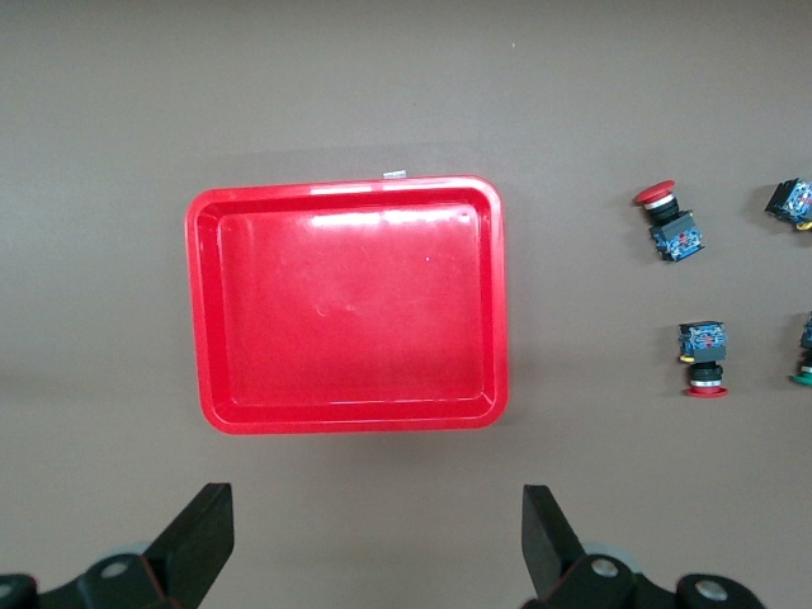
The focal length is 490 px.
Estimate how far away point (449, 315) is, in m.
0.535
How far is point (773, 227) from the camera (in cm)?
51.2
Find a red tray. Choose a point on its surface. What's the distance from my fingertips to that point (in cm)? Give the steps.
Where the fingertips would meet: pixel (379, 495), depth ~ 16.4 cm
Red tray: pixel (349, 305), depth ~ 53.9 cm
Ahead = object depth - fingertip depth = 53.9 - 16.4 = 37.5 cm
Right of the fingertips ~ -5.6 cm
Down from the fingertips ~ -6.8 cm
Distance = sqrt(ahead**2 + right**2 + down**2) = sqrt(37.5**2 + (-5.6)**2 + (-6.8)**2) = 38.5 cm
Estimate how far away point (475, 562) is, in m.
0.564
